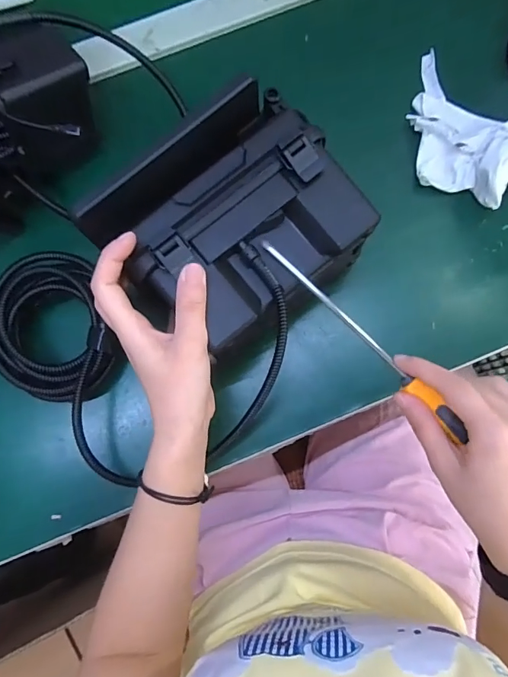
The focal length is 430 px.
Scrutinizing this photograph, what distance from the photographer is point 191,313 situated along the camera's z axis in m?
0.295

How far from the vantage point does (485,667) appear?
223 mm

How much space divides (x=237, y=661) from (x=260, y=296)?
9.24 inches

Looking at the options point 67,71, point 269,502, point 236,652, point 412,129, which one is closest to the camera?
point 236,652

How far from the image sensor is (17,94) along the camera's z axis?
340mm

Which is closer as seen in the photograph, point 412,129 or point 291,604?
point 291,604

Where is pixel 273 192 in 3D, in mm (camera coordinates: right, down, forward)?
(14, -105, 325)

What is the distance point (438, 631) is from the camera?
9.97 inches

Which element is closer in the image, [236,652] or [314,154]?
[236,652]

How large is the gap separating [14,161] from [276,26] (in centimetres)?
28.5

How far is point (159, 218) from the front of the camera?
0.318 metres

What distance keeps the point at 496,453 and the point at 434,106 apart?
34.6 cm

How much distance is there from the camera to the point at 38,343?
417mm

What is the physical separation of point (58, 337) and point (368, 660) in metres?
0.369

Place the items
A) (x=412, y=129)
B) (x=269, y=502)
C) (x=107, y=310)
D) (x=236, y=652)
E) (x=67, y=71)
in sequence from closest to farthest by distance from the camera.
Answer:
(x=236, y=652) < (x=107, y=310) < (x=67, y=71) < (x=412, y=129) < (x=269, y=502)

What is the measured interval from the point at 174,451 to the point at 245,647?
5.21 inches

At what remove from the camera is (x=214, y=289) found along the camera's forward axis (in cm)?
31.5

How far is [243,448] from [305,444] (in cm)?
24.0

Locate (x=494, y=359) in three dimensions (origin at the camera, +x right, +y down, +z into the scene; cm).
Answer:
(55.9, 5.2, 97.9)

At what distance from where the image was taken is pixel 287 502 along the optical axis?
0.489m

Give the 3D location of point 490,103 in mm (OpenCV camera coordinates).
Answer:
(243, -239, 455)

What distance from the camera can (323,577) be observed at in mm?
391
